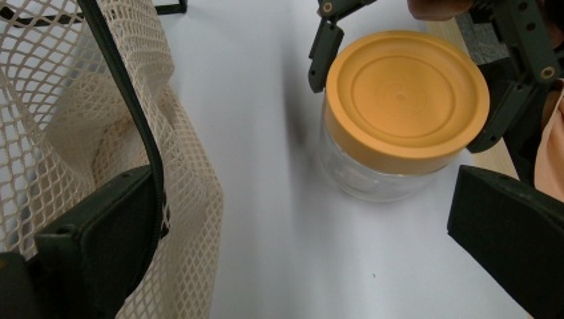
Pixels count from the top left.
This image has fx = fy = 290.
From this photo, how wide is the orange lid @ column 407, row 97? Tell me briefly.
For the orange lid @ column 407, row 97, the width is 7.7cm.

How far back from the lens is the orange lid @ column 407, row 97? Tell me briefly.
The orange lid @ column 407, row 97 lies at roughly 14.9cm from the camera.

